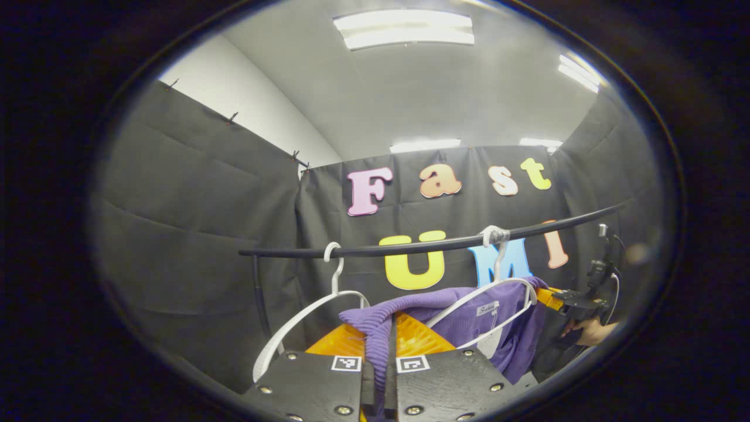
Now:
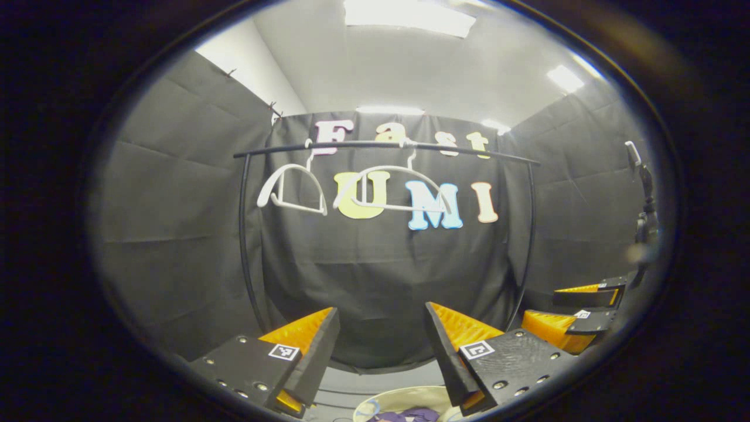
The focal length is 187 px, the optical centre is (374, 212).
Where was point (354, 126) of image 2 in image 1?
[393, 174]
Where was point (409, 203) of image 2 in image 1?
[472, 265]
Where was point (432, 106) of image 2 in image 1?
[470, 133]
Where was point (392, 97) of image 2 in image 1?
[423, 132]
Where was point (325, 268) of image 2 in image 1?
hidden
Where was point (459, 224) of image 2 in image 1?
[529, 275]
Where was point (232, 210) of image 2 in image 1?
[264, 282]
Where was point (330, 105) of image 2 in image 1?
[363, 146]
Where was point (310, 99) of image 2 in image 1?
[340, 143]
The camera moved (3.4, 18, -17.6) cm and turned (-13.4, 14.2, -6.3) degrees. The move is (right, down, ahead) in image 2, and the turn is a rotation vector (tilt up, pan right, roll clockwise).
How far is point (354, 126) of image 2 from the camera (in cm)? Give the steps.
Same point in image 1: (393, 174)
Lens distortion: too large to triangulate
Depth ≈ 122.8 cm
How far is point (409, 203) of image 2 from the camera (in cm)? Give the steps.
Same point in image 1: (472, 265)
Lens distortion: too large to triangulate
Depth ≈ 107.4 cm
